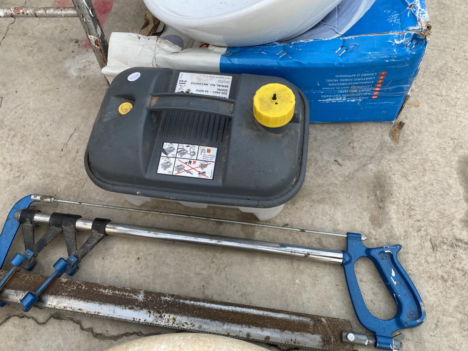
Depth estimate for the metal rod at (x=274, y=227), please.
30.5 inches
In this image, which is closer: the white plastic base of cleaner or the yellow screw cap at (x=274, y=105)?
The yellow screw cap
Can u tell how long the moulded carry handle at (x=192, y=104) is
5.2 inches
The metal rod at (x=274, y=227) — real length?
26.2 inches
How much jaw opening does the yellow screw cap at (x=274, y=105) require?
2.7 inches
Please estimate the real-world length of the grey plastic steam cleaner tank, taking its longest visible dimension.
13.4 inches
The length of the white specification label at (x=187, y=160) is what?
3.5 inches
